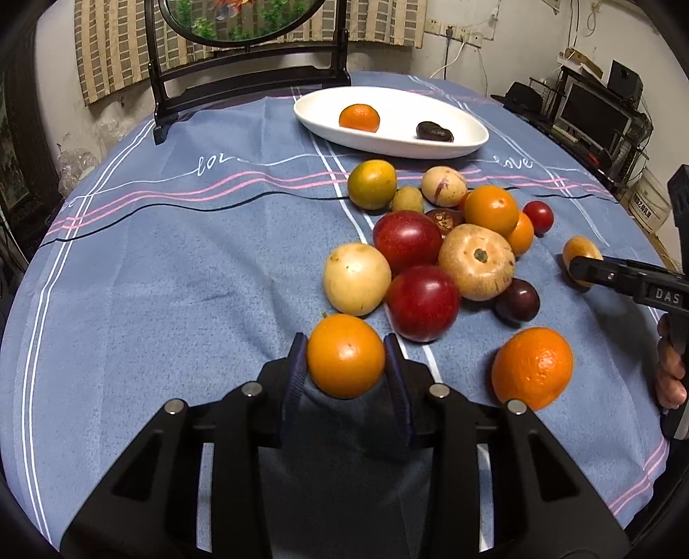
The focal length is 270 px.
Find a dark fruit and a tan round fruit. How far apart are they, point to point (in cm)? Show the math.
Dark fruit: pixel (422, 299), depth ≈ 11.7 cm
Tan round fruit: pixel (474, 255), depth ≈ 13.0 cm
Difference in the image plane ≈ 4.1 cm
Depth difference = 13.0 - 11.7 = 1.3 cm
Total distance = √(difference in the image plane² + depth difference²) = √(4.1² + 1.3²) = 4.3 cm
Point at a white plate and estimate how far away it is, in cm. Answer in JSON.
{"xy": [400, 109], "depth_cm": 35.4}
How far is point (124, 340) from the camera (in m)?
0.120
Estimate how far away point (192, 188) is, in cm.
21.4
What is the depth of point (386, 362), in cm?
10.6
